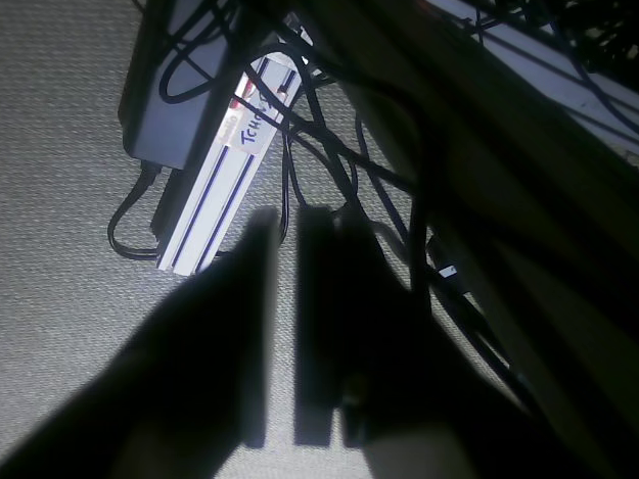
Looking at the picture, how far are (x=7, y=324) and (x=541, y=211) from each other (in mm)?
778

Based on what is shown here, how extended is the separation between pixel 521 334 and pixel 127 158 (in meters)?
0.576

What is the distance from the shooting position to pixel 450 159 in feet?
0.791

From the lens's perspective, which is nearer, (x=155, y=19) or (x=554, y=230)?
(x=554, y=230)

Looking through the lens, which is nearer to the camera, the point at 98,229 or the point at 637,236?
the point at 637,236

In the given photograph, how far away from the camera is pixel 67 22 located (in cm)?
57.3

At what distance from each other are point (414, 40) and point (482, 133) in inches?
3.82

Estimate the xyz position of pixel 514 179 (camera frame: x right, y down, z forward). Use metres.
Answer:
(0.071, -0.022, 0.205)

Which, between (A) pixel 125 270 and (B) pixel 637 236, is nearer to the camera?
(B) pixel 637 236

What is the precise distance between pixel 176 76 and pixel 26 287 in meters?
0.386

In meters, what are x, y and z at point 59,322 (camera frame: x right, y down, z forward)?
(-0.372, 0.119, 0.780)

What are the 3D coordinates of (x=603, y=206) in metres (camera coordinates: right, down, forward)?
(0.089, -0.010, 0.177)

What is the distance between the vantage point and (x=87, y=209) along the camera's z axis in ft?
2.265

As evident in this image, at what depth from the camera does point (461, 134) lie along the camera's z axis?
9.36 inches

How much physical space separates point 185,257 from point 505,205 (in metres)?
0.534

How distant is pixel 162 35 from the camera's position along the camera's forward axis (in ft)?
1.779

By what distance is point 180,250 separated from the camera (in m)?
0.676

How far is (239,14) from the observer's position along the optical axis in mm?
529

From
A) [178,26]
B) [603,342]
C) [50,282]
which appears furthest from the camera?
[50,282]

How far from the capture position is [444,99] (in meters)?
0.255

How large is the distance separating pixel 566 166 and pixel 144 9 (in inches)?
19.40

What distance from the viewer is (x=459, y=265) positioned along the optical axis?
8.71 inches

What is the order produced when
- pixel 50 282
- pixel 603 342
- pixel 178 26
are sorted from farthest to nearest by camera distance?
pixel 50 282 → pixel 178 26 → pixel 603 342
